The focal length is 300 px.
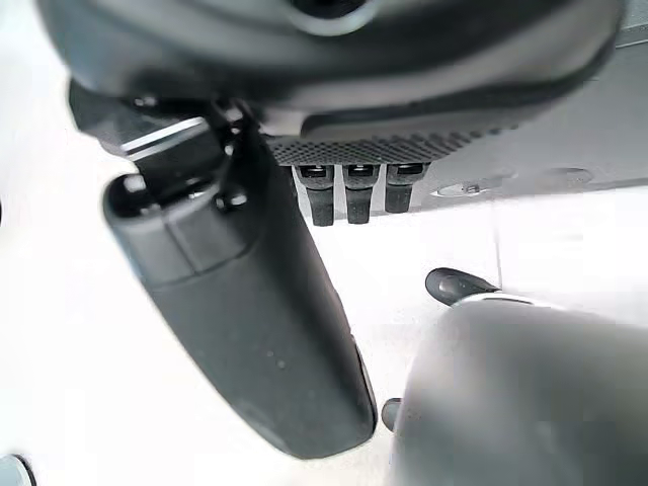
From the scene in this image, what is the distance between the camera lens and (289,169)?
9.7 centimetres

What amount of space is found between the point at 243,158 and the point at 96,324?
83.9 centimetres

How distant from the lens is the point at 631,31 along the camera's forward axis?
13.0 cm

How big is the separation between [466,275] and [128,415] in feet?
2.573

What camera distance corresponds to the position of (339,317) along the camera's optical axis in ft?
0.288

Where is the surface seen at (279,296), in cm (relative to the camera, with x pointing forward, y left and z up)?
(6.3, 0.9, -0.9)

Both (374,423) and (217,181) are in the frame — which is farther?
(374,423)

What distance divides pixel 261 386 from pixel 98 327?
81.3 centimetres

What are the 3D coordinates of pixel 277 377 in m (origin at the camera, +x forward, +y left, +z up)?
(0.076, 0.012, -0.031)

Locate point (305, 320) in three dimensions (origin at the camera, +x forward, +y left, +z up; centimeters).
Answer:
(7.5, 0.5, -1.7)

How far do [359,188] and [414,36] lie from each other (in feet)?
0.296

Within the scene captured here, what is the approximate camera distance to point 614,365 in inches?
5.45

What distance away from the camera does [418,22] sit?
33mm

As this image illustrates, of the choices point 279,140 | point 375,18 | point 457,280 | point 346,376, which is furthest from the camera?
point 457,280

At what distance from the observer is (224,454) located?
0.651 meters

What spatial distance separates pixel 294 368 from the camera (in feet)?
0.252

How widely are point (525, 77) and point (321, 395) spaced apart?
3.29 inches

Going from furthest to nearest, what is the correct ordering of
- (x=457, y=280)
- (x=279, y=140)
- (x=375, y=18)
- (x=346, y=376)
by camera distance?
(x=457, y=280) → (x=346, y=376) → (x=279, y=140) → (x=375, y=18)

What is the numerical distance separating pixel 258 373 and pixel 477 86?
0.071 meters

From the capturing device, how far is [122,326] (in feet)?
2.250

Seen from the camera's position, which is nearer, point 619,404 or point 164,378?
point 619,404

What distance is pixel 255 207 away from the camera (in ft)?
0.191

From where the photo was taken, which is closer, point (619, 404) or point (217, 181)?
point (217, 181)
